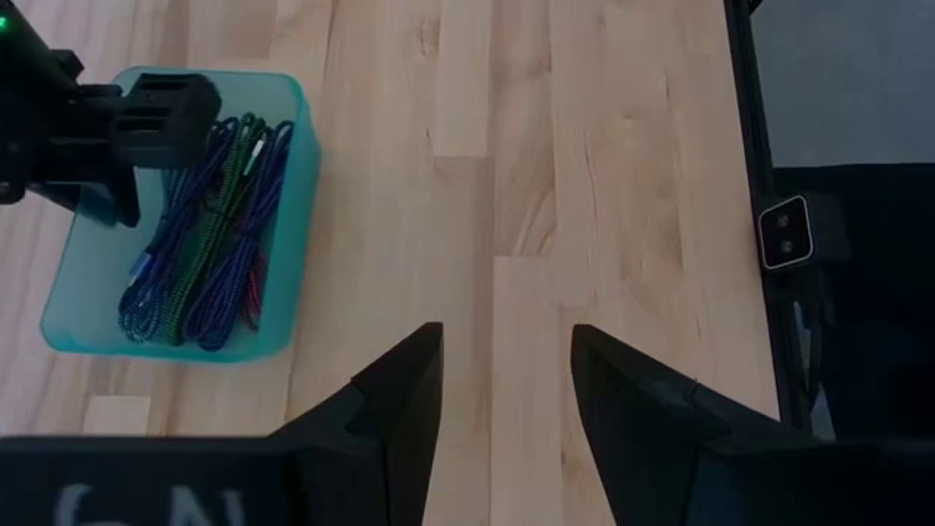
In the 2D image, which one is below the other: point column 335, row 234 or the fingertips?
The fingertips appear below point column 335, row 234 in the 2D image.

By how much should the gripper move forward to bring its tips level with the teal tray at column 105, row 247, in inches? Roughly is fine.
9 inches from the fingertips.

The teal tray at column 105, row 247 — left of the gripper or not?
yes

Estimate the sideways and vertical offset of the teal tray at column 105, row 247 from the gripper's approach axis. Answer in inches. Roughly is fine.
Move the gripper 11 inches to the left and 2 inches down.

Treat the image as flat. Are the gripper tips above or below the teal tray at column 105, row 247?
In the image, the gripper tips are below the teal tray at column 105, row 247.

